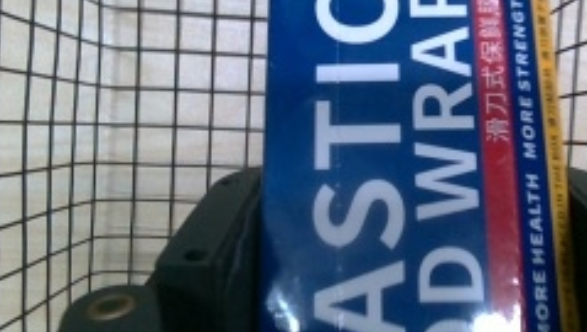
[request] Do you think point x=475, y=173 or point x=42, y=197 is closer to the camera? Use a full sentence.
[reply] Of point x=475, y=173 and point x=42, y=197, the lower depth value goes to point x=475, y=173.
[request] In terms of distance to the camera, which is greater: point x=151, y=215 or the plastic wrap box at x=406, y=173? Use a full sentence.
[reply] Of point x=151, y=215 and the plastic wrap box at x=406, y=173, the one farther from the camera is point x=151, y=215.
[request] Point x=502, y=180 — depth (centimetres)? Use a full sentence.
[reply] Point x=502, y=180 has a depth from the camera of 7.5 cm.
